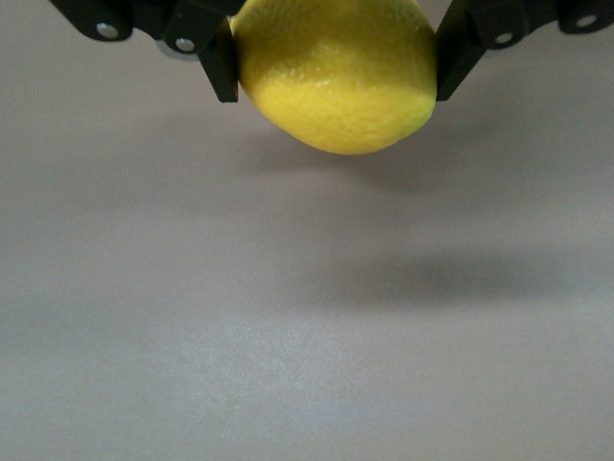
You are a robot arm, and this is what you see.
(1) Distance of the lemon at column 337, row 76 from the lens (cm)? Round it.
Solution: 12 cm
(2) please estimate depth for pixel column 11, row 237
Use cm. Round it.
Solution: 22 cm
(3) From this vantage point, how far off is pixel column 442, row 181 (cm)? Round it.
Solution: 22 cm
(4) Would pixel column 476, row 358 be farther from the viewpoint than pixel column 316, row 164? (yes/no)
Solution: no
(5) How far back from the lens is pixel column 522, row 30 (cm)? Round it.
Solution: 10 cm
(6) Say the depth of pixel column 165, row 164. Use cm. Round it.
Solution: 23 cm
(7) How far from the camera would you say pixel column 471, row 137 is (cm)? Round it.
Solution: 23 cm
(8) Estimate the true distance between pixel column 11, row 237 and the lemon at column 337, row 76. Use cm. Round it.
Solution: 22 cm
